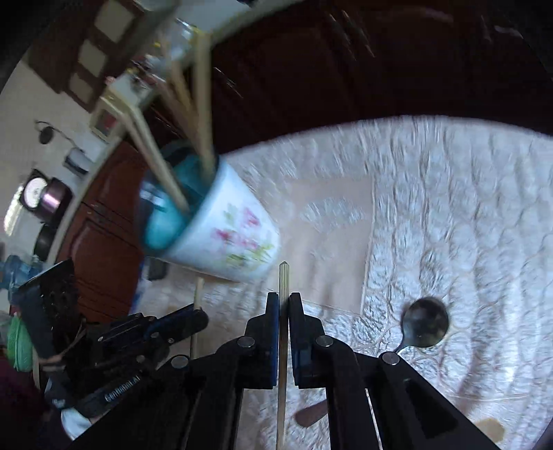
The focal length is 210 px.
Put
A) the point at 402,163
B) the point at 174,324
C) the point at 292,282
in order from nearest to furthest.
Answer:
the point at 174,324
the point at 402,163
the point at 292,282

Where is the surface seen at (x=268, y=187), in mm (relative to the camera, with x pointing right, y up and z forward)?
(-12, 74, 261)

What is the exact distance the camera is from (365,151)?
18.8 centimetres

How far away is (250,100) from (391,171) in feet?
2.133

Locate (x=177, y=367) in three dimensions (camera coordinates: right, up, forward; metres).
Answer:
(-0.037, -0.045, 0.063)

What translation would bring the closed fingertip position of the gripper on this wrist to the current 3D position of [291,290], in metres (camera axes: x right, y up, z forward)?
(0.012, -0.009, 0.085)

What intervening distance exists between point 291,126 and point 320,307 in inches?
27.78

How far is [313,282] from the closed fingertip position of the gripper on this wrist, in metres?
0.083

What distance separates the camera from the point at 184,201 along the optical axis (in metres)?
0.217

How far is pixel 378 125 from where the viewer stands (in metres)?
0.182

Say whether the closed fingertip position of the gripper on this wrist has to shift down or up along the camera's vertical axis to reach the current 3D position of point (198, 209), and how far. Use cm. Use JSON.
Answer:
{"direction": "up", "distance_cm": 6.2}

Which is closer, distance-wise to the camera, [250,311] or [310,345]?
[310,345]

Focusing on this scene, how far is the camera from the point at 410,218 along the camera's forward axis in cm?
17.0

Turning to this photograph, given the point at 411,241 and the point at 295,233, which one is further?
the point at 295,233

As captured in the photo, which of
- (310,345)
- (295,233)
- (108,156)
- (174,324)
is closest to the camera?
(310,345)

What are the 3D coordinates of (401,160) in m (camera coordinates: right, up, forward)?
(0.118, 0.082, 0.169)

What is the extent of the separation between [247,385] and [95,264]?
1191 mm

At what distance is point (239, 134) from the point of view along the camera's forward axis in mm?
778

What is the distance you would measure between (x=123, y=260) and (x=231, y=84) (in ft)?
3.324

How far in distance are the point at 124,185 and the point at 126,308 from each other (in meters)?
0.691

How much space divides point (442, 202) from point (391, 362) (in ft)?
0.532

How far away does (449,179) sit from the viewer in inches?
5.64

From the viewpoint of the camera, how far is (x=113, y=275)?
0.896 m

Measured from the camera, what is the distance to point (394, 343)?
0.144m

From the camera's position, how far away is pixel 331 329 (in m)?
0.177

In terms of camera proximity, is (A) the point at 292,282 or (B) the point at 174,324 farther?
(A) the point at 292,282

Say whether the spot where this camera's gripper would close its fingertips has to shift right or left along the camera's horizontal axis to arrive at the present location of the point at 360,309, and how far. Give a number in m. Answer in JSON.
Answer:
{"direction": "right", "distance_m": 0.071}
